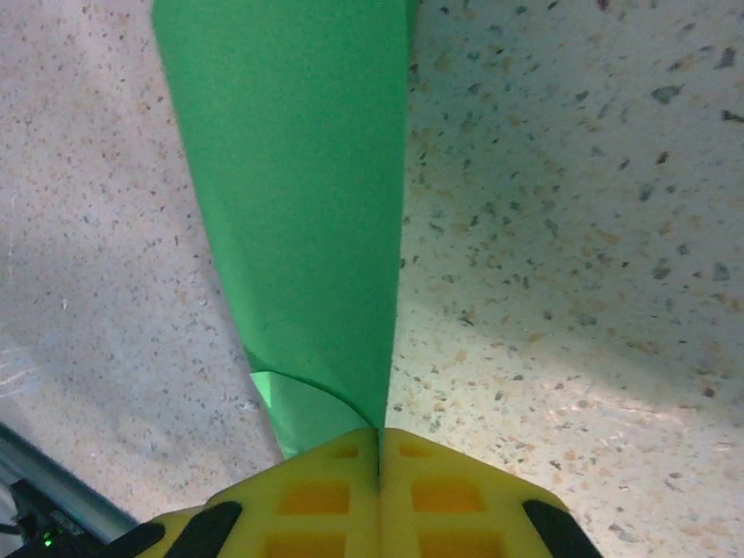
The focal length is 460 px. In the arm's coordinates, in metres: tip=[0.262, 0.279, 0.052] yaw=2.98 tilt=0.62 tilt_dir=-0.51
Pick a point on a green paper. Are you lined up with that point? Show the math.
Green paper: pixel (287, 90)
Going straight down, the gripper lands at: (462, 375)
Error right in the picture ≈ -0.050 m
Error up in the picture ≈ 0.077 m
Picture right, in the arm's axes = (cos(yaw), sin(yaw)) = (cos(2.98), sin(2.98)) = (-0.987, 0.161)
Picture up, in the arm's axes = (-sin(yaw), cos(yaw)) = (-0.161, -0.987)
Move = error right × picture right + error up × picture up = -0.050 × (-0.987, 0.161) + 0.077 × (-0.161, -0.987) = (0.037, -0.084) m
New position = tip + move = (0.262, 0.279) + (0.037, -0.084) = (0.299, 0.195) m
Length of the move = √(0.037² + (-0.084)²) = 0.092 m
Lined up (within 0.02 m)? 0.092 ≥ 0.02, so no
